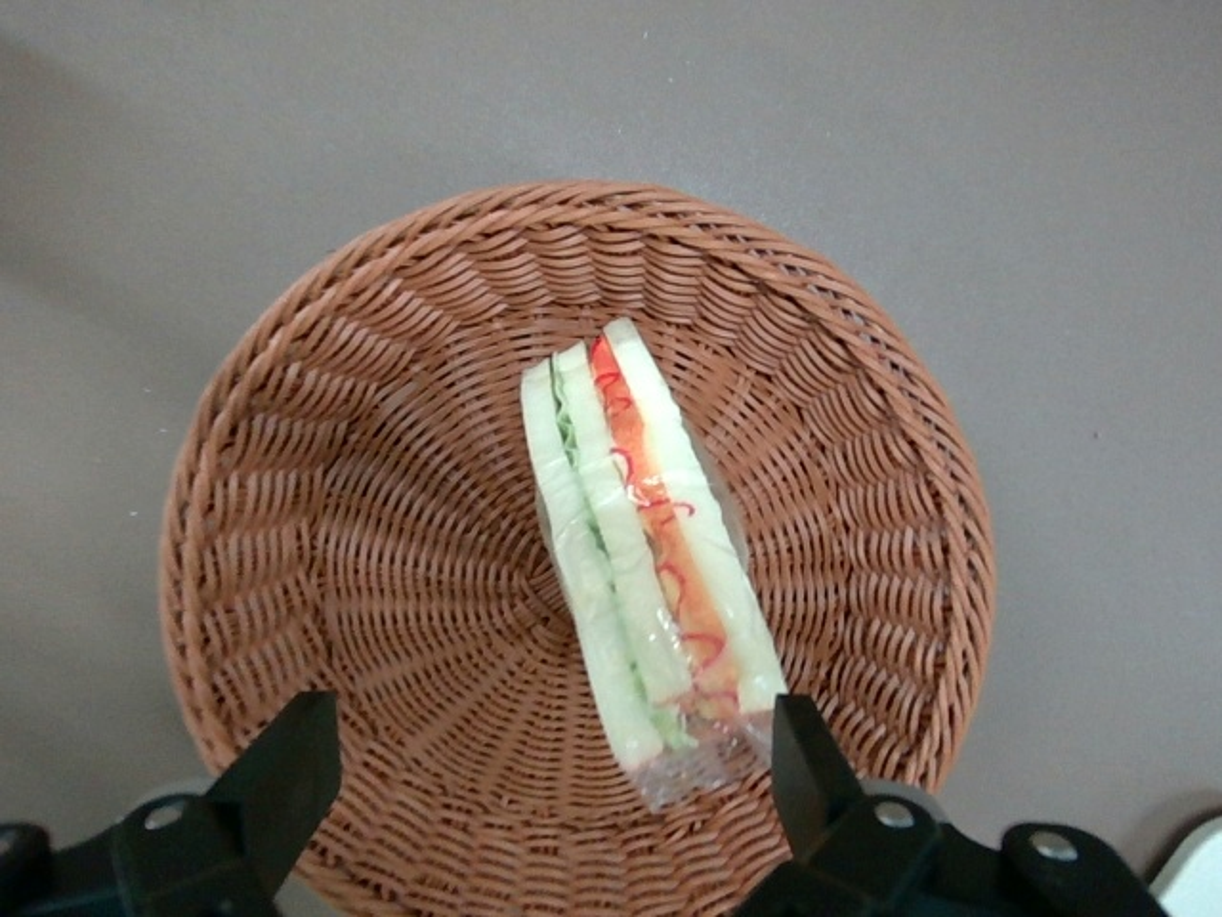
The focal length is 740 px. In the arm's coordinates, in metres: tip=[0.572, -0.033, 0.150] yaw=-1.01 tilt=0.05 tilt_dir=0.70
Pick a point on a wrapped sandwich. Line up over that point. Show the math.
Wrapped sandwich: pixel (644, 574)
Spot straight below the gripper: (571, 647)
Error right in the image ≈ 0.021 m
Error up in the image ≈ 0.018 m
Image right, in the arm's axes = (cos(yaw), sin(yaw)) = (cos(-1.01), sin(-1.01)) = (0.532, -0.847)
Image up, in the arm's axes = (-sin(yaw), cos(yaw)) = (0.847, 0.532)
Move = error right × image right + error up × image up = 0.021 × (0.532, -0.847) + 0.018 × (0.847, 0.532) = (0.026, -0.008) m
Target = tip + move = (0.572, -0.033) + (0.026, -0.008) = (0.598, -0.041) m
Distance to move = √(0.026² + (-0.008)²) = 0.027 m
Lined up already (within 0.02 m)? 0.027 ≥ 0.02, so no
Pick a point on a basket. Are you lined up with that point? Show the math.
Basket: pixel (344, 459)
Spot straight below the gripper: (571, 647)
Error right in the image ≈ -0.096 m
Error up in the image ≈ 0.041 m
Image right, in the arm's axes = (cos(yaw), sin(yaw)) = (cos(-1.01), sin(-1.01)) = (0.532, -0.847)
Image up, in the arm's axes = (-sin(yaw), cos(yaw)) = (0.847, 0.532)
Move = error right × image right + error up × image up = -0.096 × (0.532, -0.847) + 0.041 × (0.847, 0.532) = (-0.016, 0.103) m
Target = tip + move = (0.572, -0.033) + (-0.016, 0.103) = (0.556, 0.070) m
Distance to move = √((-0.016)² + 0.103²) = 0.104 m
Lined up (within 0.02 m)? 0.104 ≥ 0.02, so no
